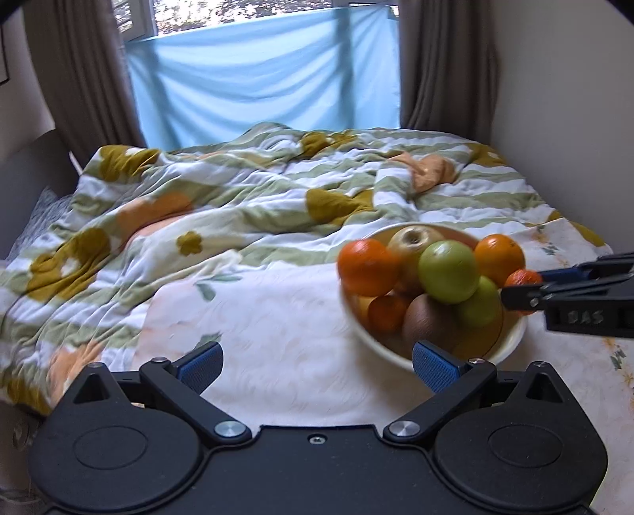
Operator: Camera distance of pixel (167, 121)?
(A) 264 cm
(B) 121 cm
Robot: (B)
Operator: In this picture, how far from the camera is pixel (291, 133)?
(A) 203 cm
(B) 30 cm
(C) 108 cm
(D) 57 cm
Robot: (C)
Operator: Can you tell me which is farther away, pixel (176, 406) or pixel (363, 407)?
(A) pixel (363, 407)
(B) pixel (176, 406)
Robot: (A)
